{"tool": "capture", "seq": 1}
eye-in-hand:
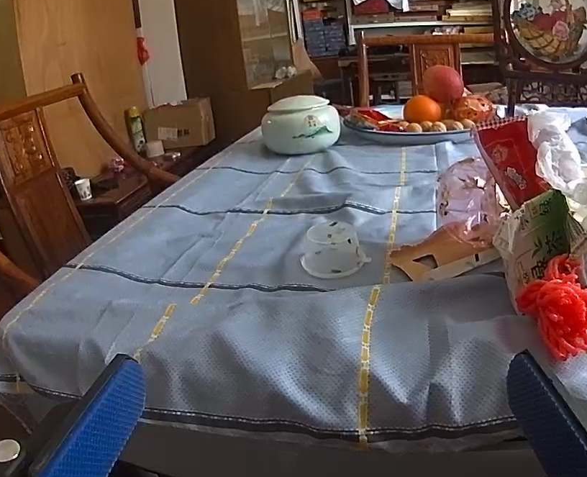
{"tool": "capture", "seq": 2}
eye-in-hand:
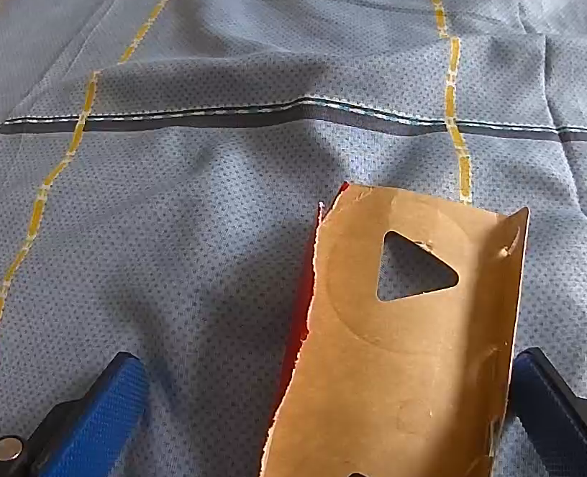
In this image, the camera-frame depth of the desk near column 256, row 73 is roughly 0.5 feet.
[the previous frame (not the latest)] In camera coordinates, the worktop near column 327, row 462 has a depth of 0.8 feet.
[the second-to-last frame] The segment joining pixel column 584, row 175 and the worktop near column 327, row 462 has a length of 0.8 feet.
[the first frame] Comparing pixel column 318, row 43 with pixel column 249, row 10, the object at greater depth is pixel column 318, row 43.
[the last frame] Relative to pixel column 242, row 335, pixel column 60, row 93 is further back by 0.2 feet.
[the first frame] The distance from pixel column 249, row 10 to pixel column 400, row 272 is 8.9 feet.
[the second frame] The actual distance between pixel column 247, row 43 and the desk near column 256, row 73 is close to 0.1 feet.
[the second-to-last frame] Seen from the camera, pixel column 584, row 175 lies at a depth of 0.9 feet.
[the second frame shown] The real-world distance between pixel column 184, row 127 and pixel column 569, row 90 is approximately 0.5 feet.
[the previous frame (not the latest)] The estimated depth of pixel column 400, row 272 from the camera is 1.2 feet.
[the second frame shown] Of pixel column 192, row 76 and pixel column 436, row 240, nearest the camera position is pixel column 436, row 240.
